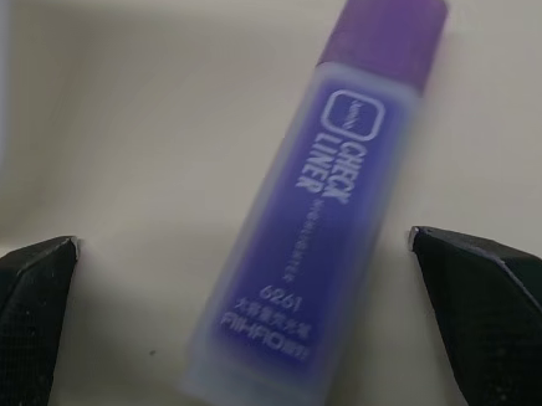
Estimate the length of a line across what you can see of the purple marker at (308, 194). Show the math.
True span ~ 2.4 cm
Edges: (264, 178), (382, 221)
Span in the image = sqrt((382 - 264)**2 + (221 - 178)**2) = 126 px
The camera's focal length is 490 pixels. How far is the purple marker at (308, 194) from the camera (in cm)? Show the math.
Distance = focal length * true span / span in the image = 490 * 2.4 / 126 = 9.3 cm
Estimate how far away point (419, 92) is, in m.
0.104
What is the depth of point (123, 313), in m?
0.095
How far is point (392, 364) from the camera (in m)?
0.090
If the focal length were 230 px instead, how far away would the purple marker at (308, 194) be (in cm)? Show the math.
Distance = focal length * true span / span in the image = 230 * 2.4 / 126 = 4.4 cm
